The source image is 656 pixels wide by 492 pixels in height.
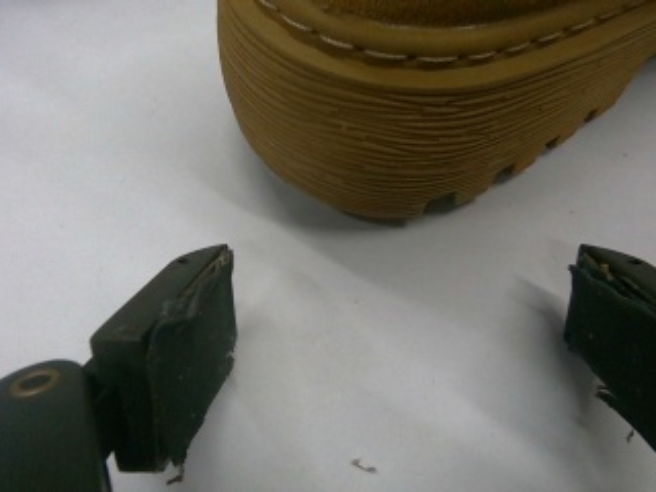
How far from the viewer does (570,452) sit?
0.286 ft

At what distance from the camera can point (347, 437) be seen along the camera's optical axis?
92mm

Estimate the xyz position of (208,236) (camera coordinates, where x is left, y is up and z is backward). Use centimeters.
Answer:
(3.1, 0.2, -11.9)

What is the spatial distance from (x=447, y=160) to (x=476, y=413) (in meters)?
0.05

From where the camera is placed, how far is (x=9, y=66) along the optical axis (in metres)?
0.16

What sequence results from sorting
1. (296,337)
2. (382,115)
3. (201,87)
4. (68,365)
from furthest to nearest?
1. (201,87)
2. (296,337)
3. (382,115)
4. (68,365)

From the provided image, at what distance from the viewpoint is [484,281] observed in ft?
0.35

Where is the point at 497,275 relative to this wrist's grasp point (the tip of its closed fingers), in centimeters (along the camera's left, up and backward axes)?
(-2.4, -0.1, 0.4)

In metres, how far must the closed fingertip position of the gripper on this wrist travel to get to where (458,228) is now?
0.02

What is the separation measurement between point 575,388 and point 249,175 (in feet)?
0.32

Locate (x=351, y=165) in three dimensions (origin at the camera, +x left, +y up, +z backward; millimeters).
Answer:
(-5, 17, -94)

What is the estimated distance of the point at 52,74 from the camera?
15.5 centimetres

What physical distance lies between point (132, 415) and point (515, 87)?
85mm

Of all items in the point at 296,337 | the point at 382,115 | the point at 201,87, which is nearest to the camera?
the point at 382,115

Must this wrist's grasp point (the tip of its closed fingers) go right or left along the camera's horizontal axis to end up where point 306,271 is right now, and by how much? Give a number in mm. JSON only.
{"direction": "left", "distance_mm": 23}

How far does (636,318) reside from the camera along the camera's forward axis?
6.6 centimetres

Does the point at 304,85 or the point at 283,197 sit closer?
the point at 304,85

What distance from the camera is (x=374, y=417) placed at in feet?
0.31

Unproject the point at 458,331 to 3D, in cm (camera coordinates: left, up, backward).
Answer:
(-3.0, -2.0, -10.1)

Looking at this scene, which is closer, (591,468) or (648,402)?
(648,402)

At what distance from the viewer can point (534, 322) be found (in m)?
0.10

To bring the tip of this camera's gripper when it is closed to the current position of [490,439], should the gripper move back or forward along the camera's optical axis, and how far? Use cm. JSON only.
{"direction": "back", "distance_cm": 2.2}

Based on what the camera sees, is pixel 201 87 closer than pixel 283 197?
No

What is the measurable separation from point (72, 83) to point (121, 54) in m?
0.02

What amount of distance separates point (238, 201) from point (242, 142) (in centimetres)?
2.2

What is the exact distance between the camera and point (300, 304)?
0.353ft
